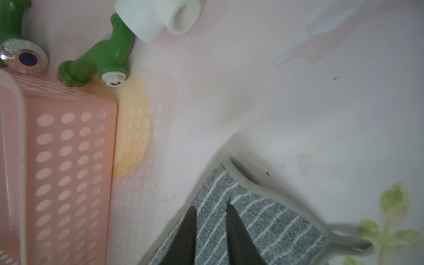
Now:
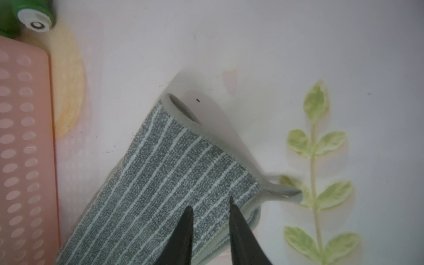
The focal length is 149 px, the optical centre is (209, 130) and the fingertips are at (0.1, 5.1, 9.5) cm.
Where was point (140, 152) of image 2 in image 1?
[202, 211]
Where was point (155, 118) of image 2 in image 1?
[218, 181]
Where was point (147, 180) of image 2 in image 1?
[209, 235]
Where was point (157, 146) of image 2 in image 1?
[217, 204]
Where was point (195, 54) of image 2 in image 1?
[270, 132]
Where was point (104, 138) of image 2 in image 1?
[164, 187]
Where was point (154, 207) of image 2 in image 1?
[216, 259]
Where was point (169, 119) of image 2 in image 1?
[234, 184]
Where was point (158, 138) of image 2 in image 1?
[219, 197]
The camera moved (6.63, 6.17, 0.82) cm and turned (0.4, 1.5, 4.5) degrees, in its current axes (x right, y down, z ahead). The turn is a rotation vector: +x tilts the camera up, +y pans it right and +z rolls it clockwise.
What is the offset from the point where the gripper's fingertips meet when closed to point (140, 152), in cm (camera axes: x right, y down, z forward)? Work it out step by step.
In image 1: (202, 211)
Lens distortion: small
Without the rotation = (202, 211) rotated by (-0.4, -1.5, -4.5) degrees = (205, 213)
Shift in x = 205 - 140 = 65 px
Pixels from centre = 205 - 209 = -4 px
Depth = (focal length * move right - pixels from centre * move ahead) / shift = (149 * 6.63 - (-4) * 0.82) / 65 = (987.87 - (-3.28)) / 65 = 991.15 / 65 = 15.2 cm
Right of the camera ~ -7.1 cm
Down from the camera ~ 2.1 cm
Offset = (right, down, depth) - fingertips = (-7.1, 2.1, 15.2) - (0.1, 5.1, 9.5) = (-7.2, -3.0, 5.7) cm
Between the fingers? no
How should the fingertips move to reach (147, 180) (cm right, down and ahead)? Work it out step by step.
In image 1: (209, 235)
Lens distortion: small
Without the rotation = (209, 235) rotated by (-0.4, -1.5, -4.5) degrees = (213, 236)
Shift in x = 213 - 147 = 66 px
Pixels from centre = 213 - 209 = 4 px
Depth = (focal length * move right - pixels from centre * move ahead) / shift = (149 * 6.63 - 4 * 0.82) / 66 = (987.87 - 3.28) / 66 = 984.59 / 66 = 14.9 cm
Right of the camera ~ -6.2 cm
Down from the camera ~ 4.6 cm
Offset = (right, down, depth) - fingertips = (-6.2, 4.6, 14.9) - (0.1, 5.1, 9.5) = (-6.3, -0.5, 5.4) cm
Between the fingers? no
